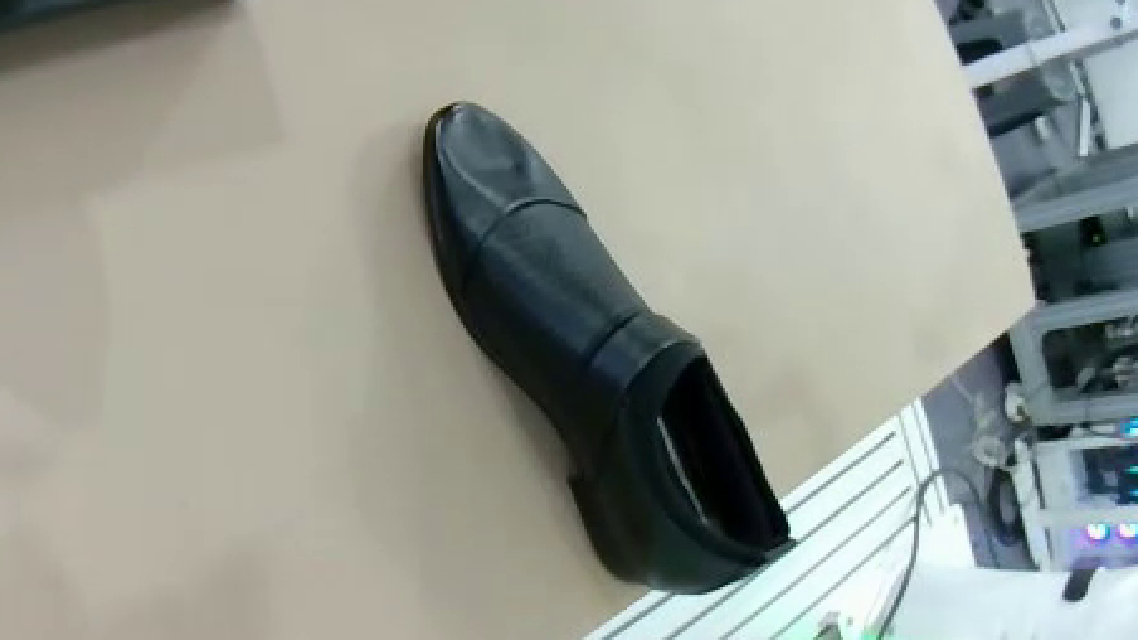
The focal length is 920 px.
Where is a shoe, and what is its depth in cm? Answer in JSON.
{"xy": [681, 510], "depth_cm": 40.9}
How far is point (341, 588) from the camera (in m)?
0.41
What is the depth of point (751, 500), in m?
0.44
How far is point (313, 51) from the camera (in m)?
0.42
